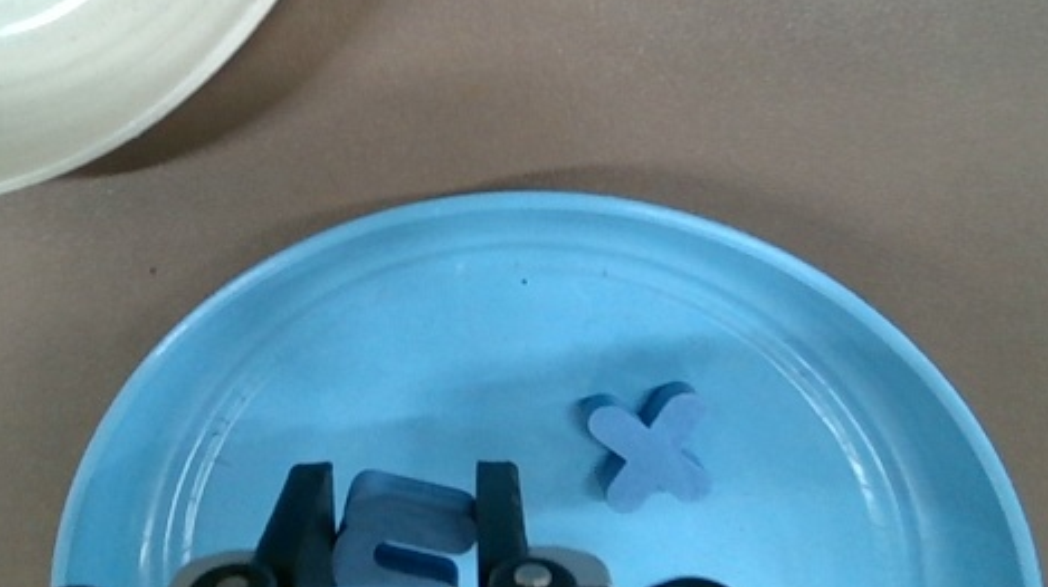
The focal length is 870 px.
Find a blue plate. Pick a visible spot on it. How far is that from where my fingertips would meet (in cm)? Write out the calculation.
Where the fingertips would meet: at (401, 510), depth ≈ 16.4 cm
Blue plate: at (432, 338), depth ≈ 18.4 cm
Forward = object depth - fingertip depth = 18.4 - 16.4 = 2.0 cm
Right of the fingertips ≈ 0.5 cm
Down from the fingertips ≈ -2.9 cm
Straight-line distance = sqrt(forward^2 + right^2 + down^2) = sqrt(2.0^2 + 0.5^2 + (-2.9)^2) = 3.6 cm
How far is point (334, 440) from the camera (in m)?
0.190
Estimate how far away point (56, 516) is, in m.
0.204
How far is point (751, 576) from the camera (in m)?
0.190
